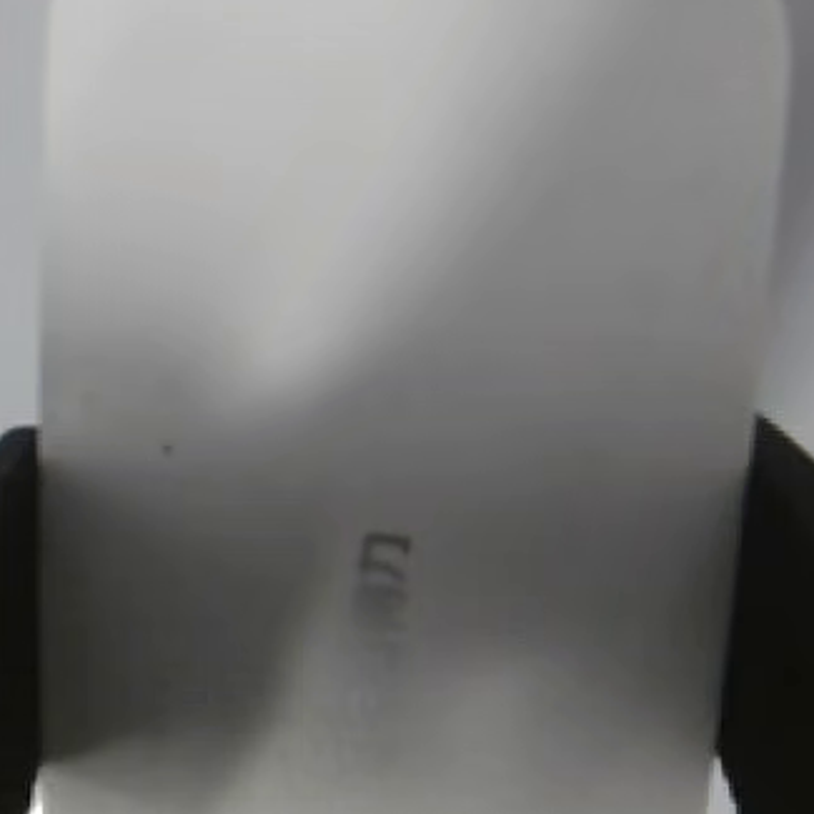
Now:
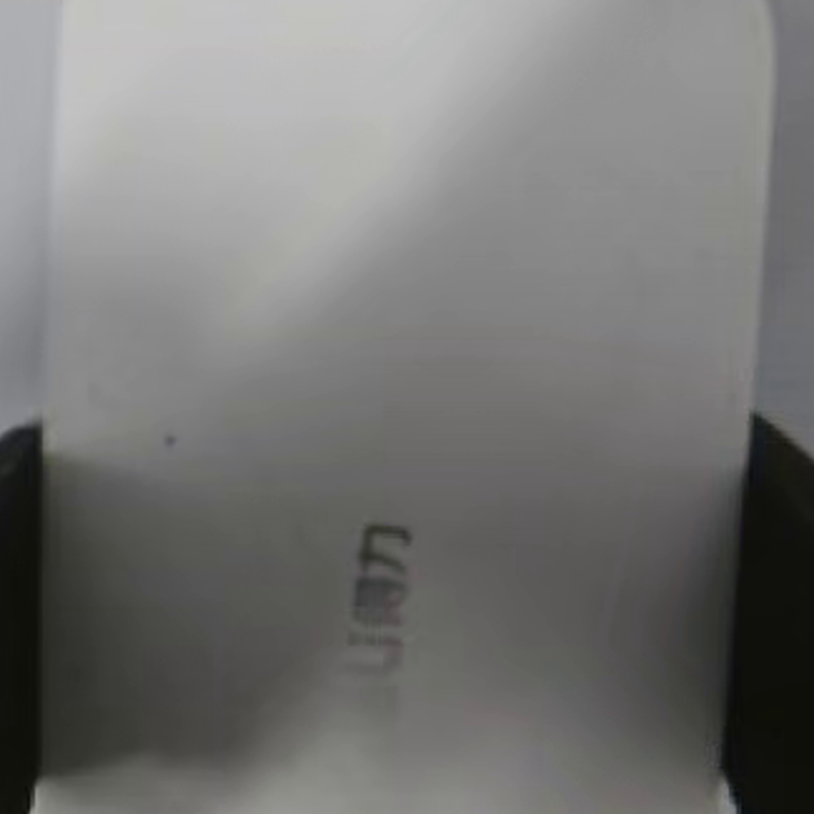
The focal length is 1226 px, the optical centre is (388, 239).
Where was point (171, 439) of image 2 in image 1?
moved
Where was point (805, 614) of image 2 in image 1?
on the gripper
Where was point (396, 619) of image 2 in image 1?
moved
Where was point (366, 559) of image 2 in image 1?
moved
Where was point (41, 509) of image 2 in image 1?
on the gripper
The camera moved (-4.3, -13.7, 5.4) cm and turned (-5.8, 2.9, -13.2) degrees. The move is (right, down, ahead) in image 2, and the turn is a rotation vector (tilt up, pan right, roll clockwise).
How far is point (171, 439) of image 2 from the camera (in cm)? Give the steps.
Match in image 1: it moved, so can't triangulate
Depth ≈ 10.2 cm
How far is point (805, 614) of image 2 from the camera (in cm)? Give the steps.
Match in image 1: it moves with the camera, so can't triangulate
Depth ≈ 9.1 cm
